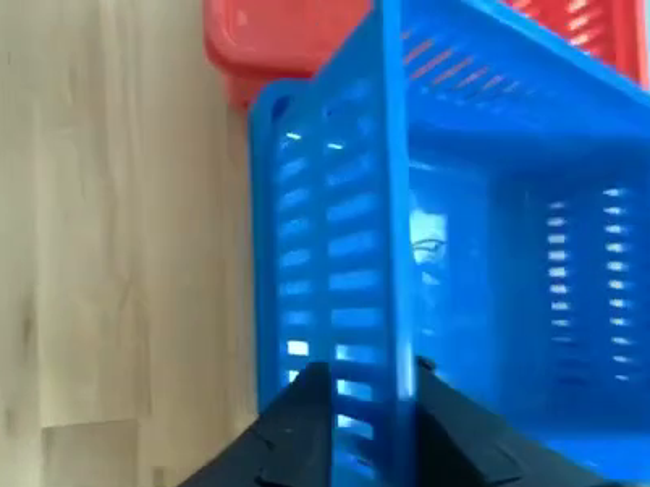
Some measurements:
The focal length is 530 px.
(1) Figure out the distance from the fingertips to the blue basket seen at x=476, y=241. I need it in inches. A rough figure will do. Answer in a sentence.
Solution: The distance separating the blue basket from the fingertips is 6 in.
